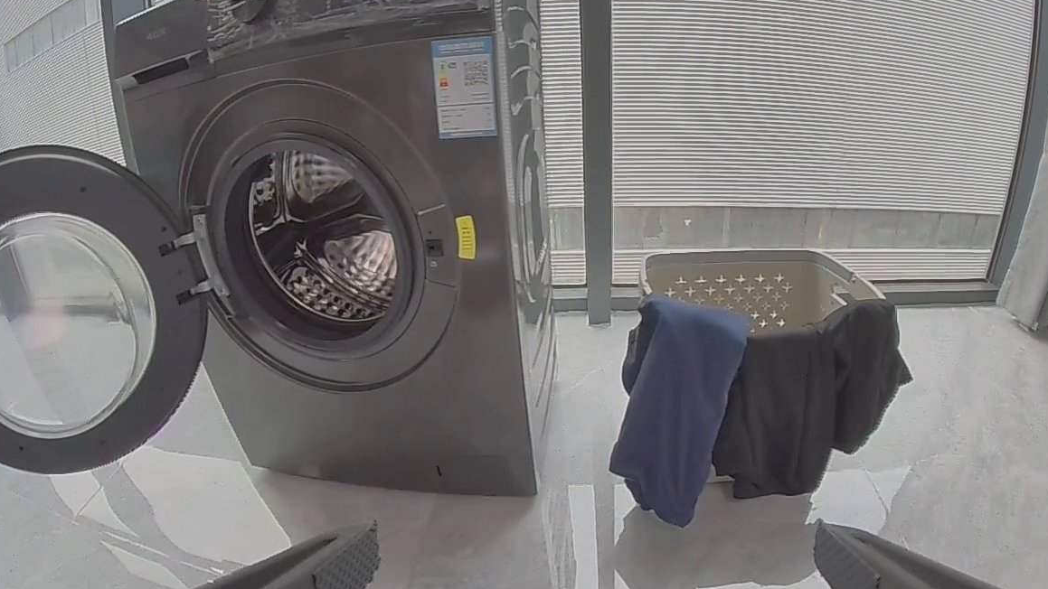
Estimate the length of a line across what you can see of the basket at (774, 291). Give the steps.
Real span ≈ 41.3 cm
Opposite edges: (644, 291), (879, 291)
Span in the image = 879 - 644 = 235 px
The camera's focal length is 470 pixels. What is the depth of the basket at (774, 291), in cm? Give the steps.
Depth = focal length × real span / span in the image = 470 × 41.3 / 235 = 82.6 cm
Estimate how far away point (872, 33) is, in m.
1.112
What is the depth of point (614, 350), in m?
1.215
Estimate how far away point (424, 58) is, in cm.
46.7
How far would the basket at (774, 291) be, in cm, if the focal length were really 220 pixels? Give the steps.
Depth = focal length × real span / span in the image = 220 × 41.3 / 235 = 38.7 cm
